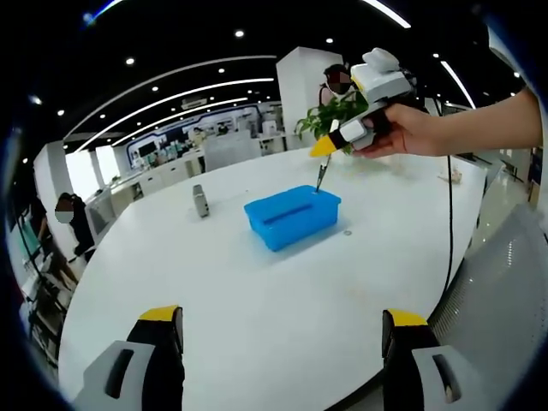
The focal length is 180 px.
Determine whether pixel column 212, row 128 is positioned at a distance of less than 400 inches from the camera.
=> yes
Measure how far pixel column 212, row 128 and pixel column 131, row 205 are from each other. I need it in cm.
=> 476.0
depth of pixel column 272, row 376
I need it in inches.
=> 5.5
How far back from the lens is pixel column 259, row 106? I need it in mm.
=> 4653
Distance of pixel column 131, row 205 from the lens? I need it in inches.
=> 30.6
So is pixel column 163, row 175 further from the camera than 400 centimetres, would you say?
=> no
